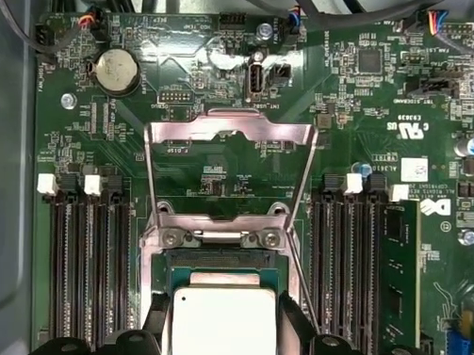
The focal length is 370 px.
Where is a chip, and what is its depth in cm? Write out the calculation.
Position in the image: (368, 57)
Edges: (369, 49), (369, 72)
Apparent size = 72 - 49 = 23 px
Physical size: about 1.2 cm
Depth = focal length * physical size / apparent size = 370 * 1.2 / 23 = 19.3 cm
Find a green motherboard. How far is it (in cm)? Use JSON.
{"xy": [398, 228], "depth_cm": 16.1}
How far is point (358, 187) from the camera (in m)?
0.163
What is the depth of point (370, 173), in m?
0.169
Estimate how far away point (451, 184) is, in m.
0.181
